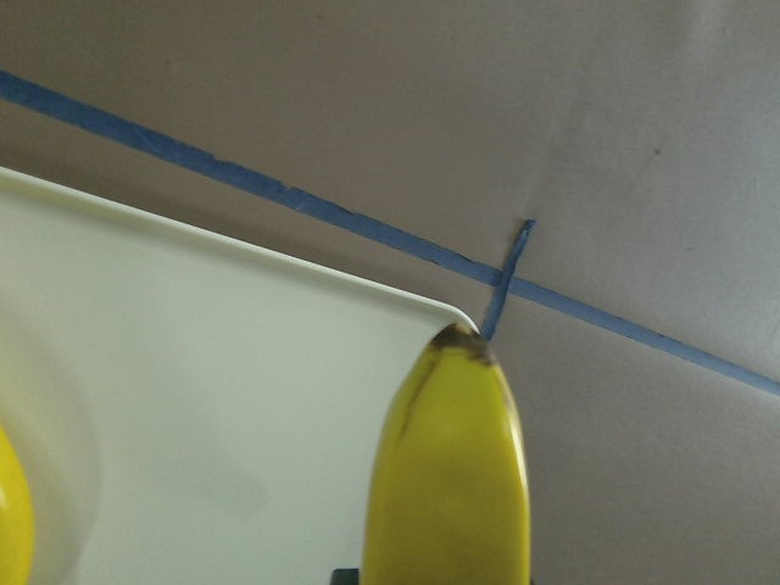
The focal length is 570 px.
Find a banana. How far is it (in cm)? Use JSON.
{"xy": [447, 518], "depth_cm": 14.1}
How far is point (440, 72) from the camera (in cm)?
28.7
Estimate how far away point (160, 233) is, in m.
0.242
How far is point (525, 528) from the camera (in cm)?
15.6
